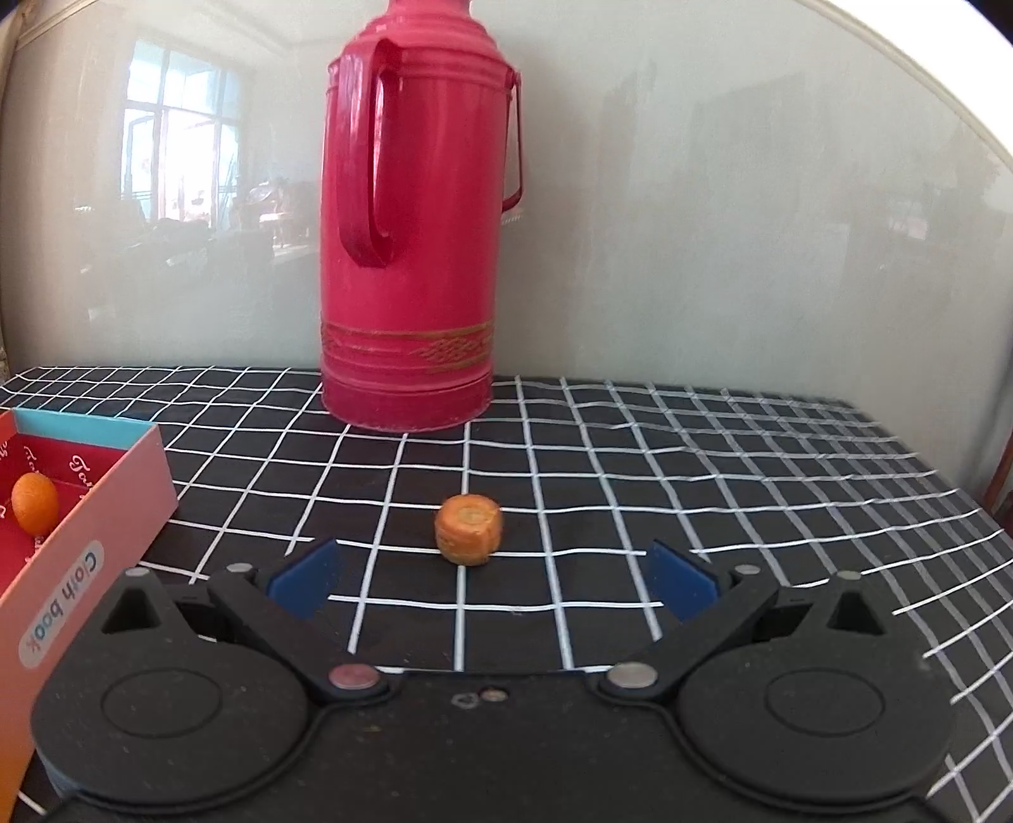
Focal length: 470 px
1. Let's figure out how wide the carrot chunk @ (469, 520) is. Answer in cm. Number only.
3.4
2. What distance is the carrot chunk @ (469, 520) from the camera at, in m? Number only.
0.226
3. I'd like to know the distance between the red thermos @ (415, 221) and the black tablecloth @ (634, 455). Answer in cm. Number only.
22.4
